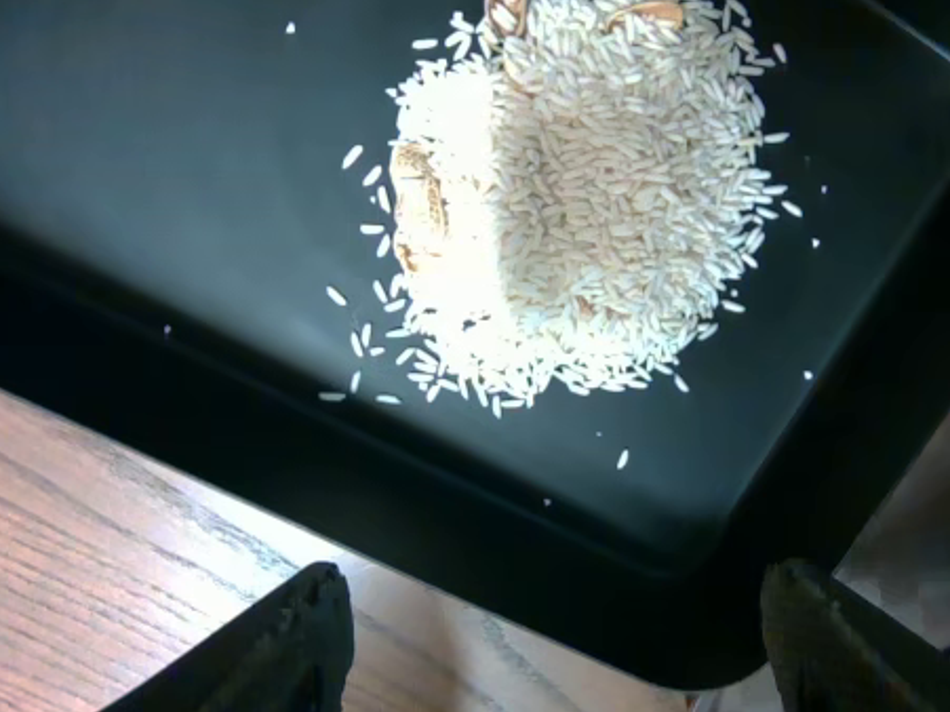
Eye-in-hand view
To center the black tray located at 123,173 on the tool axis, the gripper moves 10.9 centimetres left and 3.8 centimetres up.
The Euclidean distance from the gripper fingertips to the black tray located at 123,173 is 15.7 centimetres.
